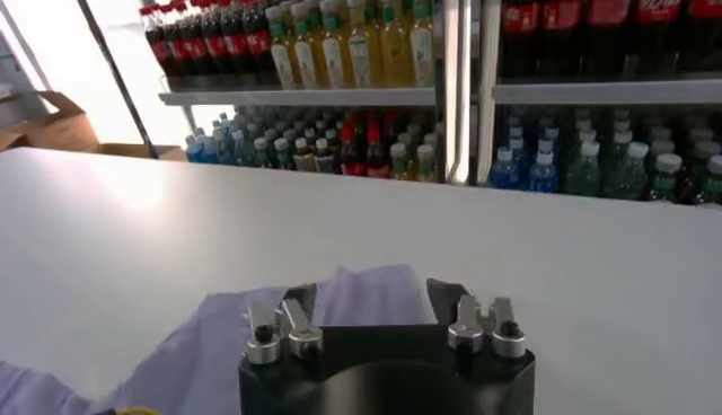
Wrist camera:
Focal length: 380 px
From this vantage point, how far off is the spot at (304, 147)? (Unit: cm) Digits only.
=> 104.2
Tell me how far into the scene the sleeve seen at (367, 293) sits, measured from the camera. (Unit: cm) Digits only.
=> 23.9
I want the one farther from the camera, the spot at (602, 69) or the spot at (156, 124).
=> spot at (156, 124)
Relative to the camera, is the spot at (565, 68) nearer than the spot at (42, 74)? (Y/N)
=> Y
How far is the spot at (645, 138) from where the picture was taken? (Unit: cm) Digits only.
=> 81.6
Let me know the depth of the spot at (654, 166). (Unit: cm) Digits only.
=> 72.2
